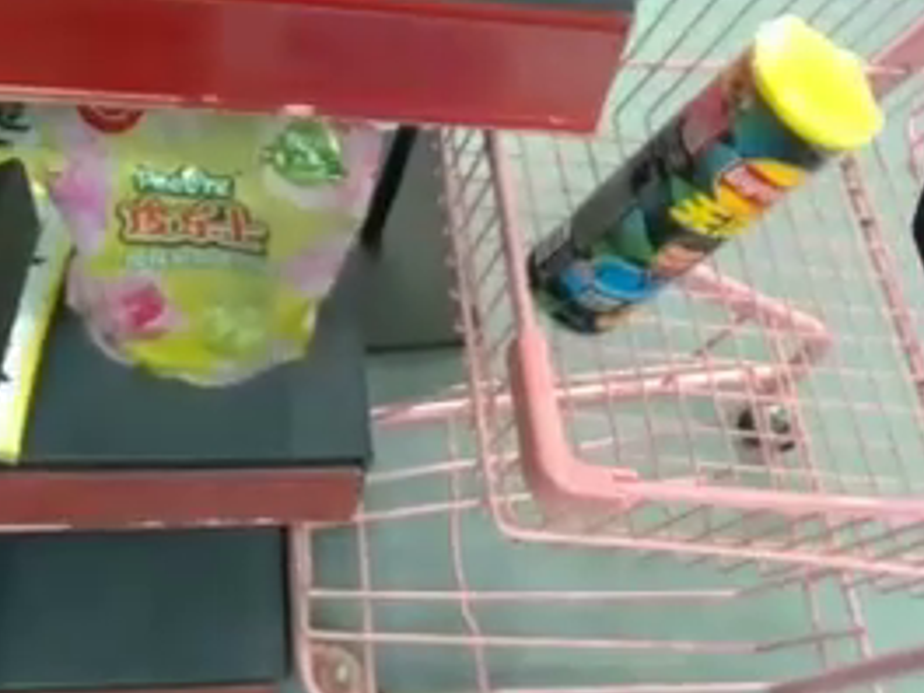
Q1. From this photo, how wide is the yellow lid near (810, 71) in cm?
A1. 6.9 centimeters

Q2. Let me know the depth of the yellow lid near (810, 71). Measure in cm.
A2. 52.3 centimeters

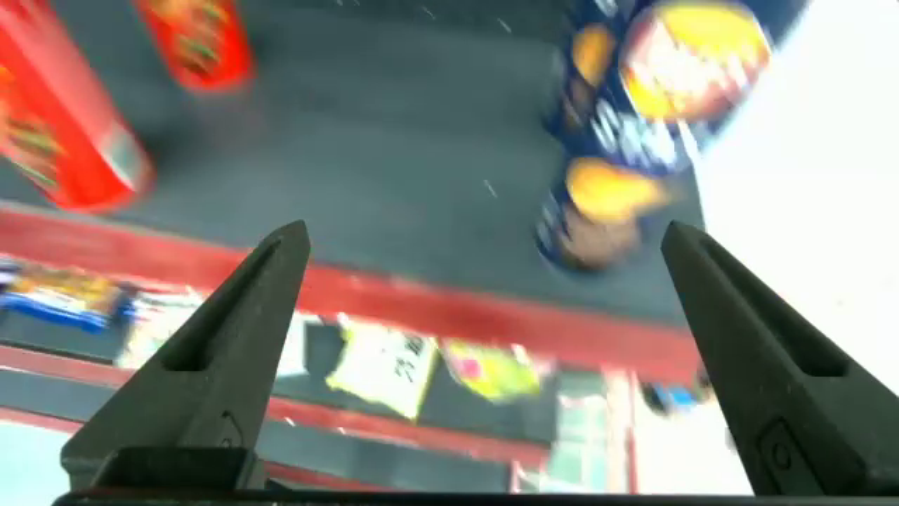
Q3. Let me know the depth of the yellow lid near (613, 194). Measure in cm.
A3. 23.4 centimeters

